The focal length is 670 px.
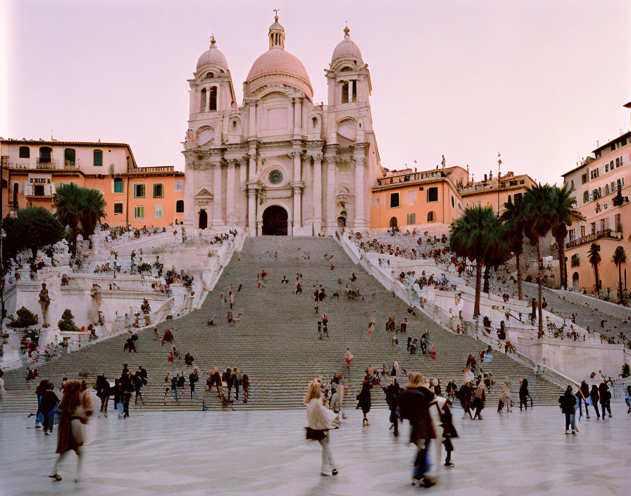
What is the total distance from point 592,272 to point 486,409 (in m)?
36.4

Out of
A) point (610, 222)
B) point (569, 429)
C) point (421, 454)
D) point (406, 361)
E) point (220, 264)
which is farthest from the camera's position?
point (610, 222)

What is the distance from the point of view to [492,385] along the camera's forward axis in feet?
73.4

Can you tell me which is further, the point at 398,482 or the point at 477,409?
the point at 477,409

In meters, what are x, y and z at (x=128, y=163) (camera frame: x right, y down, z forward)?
(-18.77, -8.52, 67.31)

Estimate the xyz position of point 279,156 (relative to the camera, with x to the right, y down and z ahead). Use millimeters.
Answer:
(-3243, -8380, 61125)

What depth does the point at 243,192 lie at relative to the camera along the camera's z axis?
6138 centimetres

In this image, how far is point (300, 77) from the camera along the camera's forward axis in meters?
66.4

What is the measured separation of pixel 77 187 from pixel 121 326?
22395mm

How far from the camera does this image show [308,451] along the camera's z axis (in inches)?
409

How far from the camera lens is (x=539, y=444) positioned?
11.1 meters

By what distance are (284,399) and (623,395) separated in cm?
1447

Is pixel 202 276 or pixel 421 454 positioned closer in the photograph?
pixel 421 454

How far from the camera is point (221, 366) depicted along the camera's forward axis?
75.7 ft

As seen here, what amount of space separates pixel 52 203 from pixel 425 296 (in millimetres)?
39080

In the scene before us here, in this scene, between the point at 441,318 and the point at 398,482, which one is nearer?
the point at 398,482

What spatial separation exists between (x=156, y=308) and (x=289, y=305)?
7294 millimetres

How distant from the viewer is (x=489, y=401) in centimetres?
2108

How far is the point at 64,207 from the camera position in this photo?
47.5 meters

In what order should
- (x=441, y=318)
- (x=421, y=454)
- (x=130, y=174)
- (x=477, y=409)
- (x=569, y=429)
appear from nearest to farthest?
1. (x=421, y=454)
2. (x=569, y=429)
3. (x=477, y=409)
4. (x=441, y=318)
5. (x=130, y=174)

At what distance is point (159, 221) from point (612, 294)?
1592 inches

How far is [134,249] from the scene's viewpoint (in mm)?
46938

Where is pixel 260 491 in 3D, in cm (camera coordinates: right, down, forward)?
(-59, 265, 729)
